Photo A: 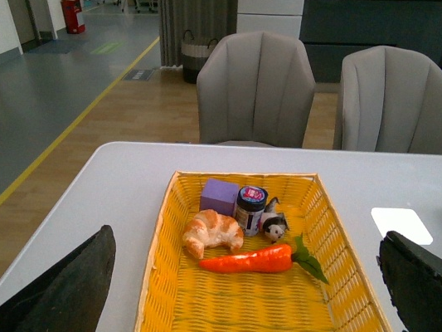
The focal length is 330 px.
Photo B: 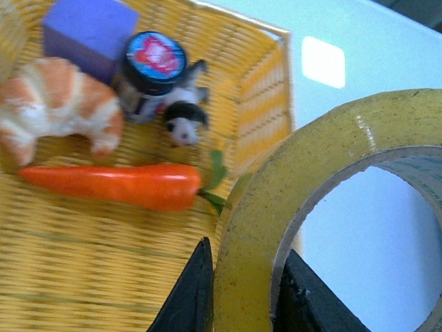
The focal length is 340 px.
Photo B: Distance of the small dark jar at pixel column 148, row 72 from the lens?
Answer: 247 mm
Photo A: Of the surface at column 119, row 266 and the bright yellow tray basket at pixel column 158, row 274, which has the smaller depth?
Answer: the bright yellow tray basket at pixel column 158, row 274
